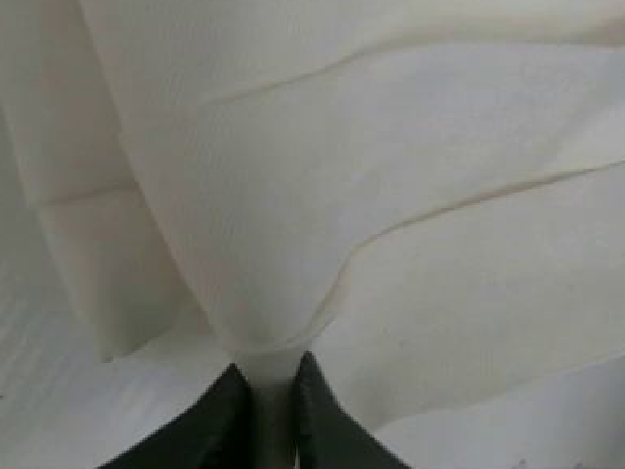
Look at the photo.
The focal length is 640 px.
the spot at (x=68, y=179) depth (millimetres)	150
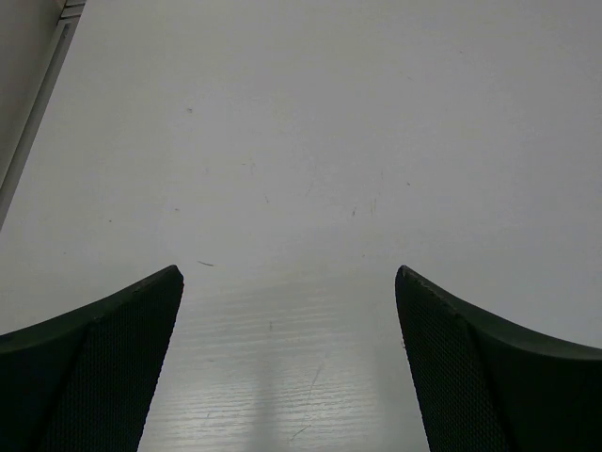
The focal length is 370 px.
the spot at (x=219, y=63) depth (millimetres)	376
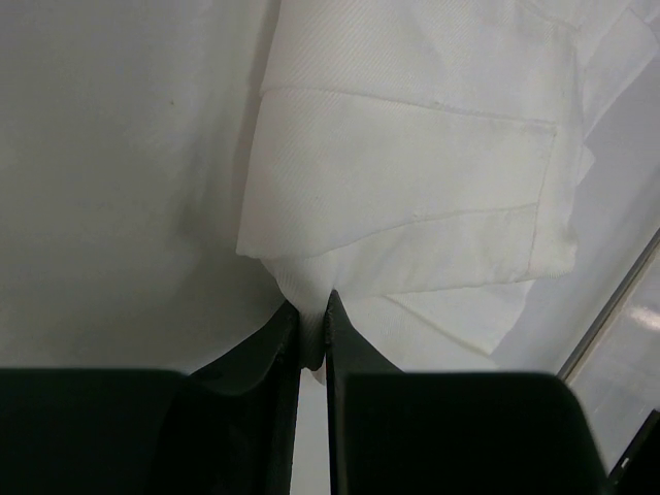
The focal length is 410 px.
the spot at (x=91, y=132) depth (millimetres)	95
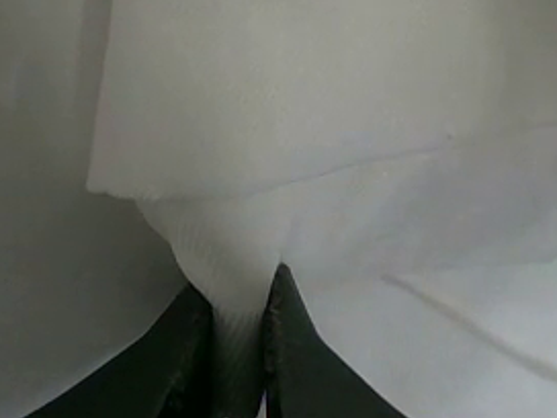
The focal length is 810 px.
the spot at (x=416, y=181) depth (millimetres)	167
